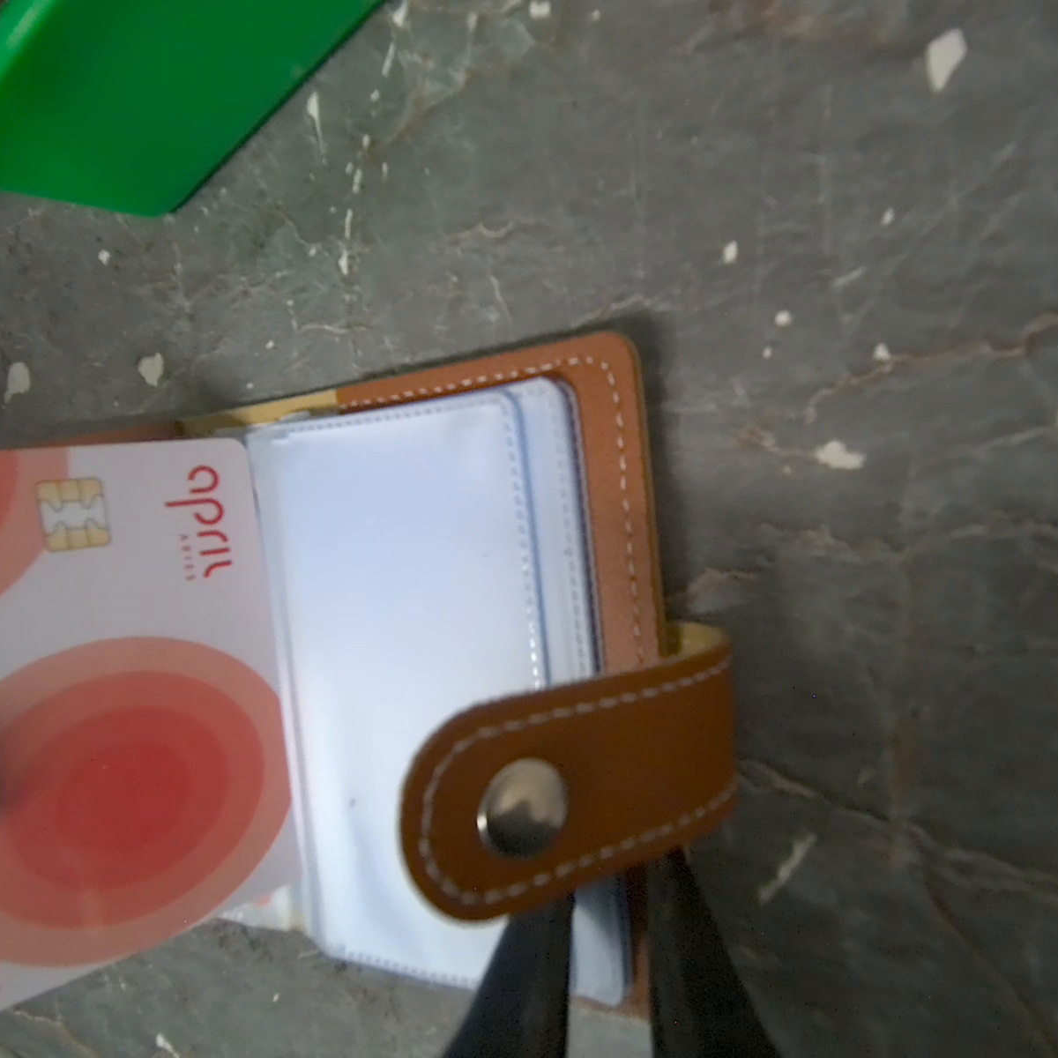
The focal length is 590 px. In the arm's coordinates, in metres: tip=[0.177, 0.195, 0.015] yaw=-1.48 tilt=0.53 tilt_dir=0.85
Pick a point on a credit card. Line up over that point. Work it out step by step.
Credit card: at (77, 659)
Going straight down, the gripper lands at: (605, 869)
Error right in the picture ~ -0.087 m
Error up in the picture ~ 0.029 m
Picture right, in the arm's axes = (cos(yaw), sin(yaw)) = (cos(-1.48), sin(-1.48)) = (0.091, -0.996)
Picture up, in the arm's axes = (-sin(yaw), cos(yaw)) = (0.996, 0.091)
Move = error right * picture right + error up * picture up = -0.087 * (0.091, -0.996) + 0.029 * (0.996, 0.091) = (0.021, 0.089) m
New position = tip + move = (0.177, 0.195) + (0.021, 0.089) = (0.198, 0.284) m
Distance to move = sqrt(0.021**2 + 0.089**2) = 0.091 m
Lined up before moving (within 0.02 m)? 0.091 >= 0.02, so no
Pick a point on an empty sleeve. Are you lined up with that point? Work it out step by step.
Empty sleeve: at (398, 641)
Going straight down, the gripper lands at: (605, 869)
Error right in the picture ~ -0.036 m
Error up in the picture ~ 0.032 m
Picture right, in the arm's axes = (cos(yaw), sin(yaw)) = (cos(-1.48), sin(-1.48)) = (0.091, -0.996)
Picture up, in the arm's axes = (-sin(yaw), cos(yaw)) = (0.996, 0.091)
Move = error right * picture right + error up * picture up = -0.036 * (0.091, -0.996) + 0.032 * (0.996, 0.091) = (0.029, 0.039) m
New position = tip + move = (0.177, 0.195) + (0.029, 0.039) = (0.206, 0.234) m
Distance to move = sqrt(0.029**2 + 0.039**2) = 0.049 m
Lined up (within 0.02 m)? 0.049 >= 0.02, so no
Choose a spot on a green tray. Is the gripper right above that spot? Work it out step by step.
Green tray: at (59, 130)
Going straight down, the gripper lands at: (605, 869)
Error right in the picture ~ -0.084 m
Error up in the picture ~ 0.110 m
Picture right, in the arm's axes = (cos(yaw), sin(yaw)) = (cos(-1.48), sin(-1.48)) = (0.091, -0.996)
Picture up, in the arm's axes = (-sin(yaw), cos(yaw)) = (0.996, 0.091)
Move = error right * picture right + error up * picture up = -0.084 * (0.091, -0.996) + 0.110 * (0.996, 0.091) = (0.102, 0.094) m
New position = tip + move = (0.177, 0.195) + (0.102, 0.094) = (0.279, 0.289) m
Distance to move = sqrt(0.102**2 + 0.094**2) = 0.139 m
Lined up (within 0.02 m)? 0.139 >= 0.02, so no
